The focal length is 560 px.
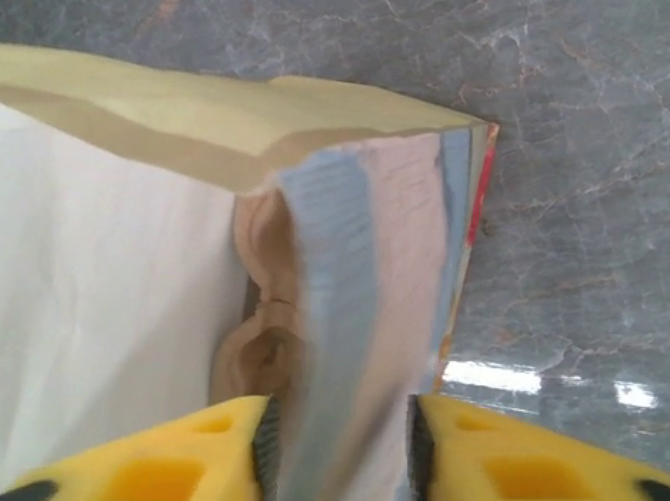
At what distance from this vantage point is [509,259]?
30.8cm

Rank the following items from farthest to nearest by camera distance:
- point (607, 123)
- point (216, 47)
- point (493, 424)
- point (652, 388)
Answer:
point (216, 47)
point (652, 388)
point (607, 123)
point (493, 424)

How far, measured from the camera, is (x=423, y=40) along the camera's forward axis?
11.65 inches

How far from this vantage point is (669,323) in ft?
0.95

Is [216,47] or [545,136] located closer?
[545,136]

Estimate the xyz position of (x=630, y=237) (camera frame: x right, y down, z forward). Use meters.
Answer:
(0.153, -0.007, 0.285)

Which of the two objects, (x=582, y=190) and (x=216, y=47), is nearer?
(x=582, y=190)

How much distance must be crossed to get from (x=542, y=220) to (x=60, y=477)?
0.27 metres

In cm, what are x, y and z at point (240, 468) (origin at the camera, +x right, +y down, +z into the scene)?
(-1.2, 2.7, 7.0)

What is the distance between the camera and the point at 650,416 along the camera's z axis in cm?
30.2

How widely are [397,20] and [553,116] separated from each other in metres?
0.10

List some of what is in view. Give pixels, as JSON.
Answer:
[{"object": "brown cup carrier", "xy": [253, 350]}]

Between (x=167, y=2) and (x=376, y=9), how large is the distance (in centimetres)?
13.6

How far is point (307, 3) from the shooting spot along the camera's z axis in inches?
12.28

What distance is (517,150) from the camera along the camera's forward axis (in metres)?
0.29

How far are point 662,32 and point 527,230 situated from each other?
11.7 centimetres

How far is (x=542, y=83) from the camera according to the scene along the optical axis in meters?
0.28

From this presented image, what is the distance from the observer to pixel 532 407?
12.70 inches
